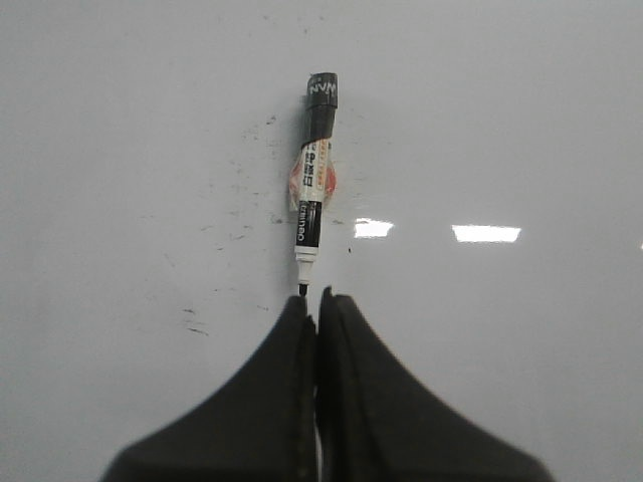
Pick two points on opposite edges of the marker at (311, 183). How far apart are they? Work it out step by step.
Physical size ≈ 1.7 cm
Opposite edges: (299, 182), (326, 185)
Apparent size = √((326 − 299)² + (185 − 182)²) = 27 px
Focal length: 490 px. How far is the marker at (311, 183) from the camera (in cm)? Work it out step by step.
Distance from the camera = focal length × physical size ÷ apparent size = 490 × 1.7 ÷ 27 = 30.9 cm
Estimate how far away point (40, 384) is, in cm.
31.6
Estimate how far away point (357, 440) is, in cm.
6.6
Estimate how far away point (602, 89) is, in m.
0.345
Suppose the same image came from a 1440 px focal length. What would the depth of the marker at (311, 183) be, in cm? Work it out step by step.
Distance from the camera = focal length × physical size ÷ apparent size = 1440 × 1.7 ÷ 27 = 90.7 cm
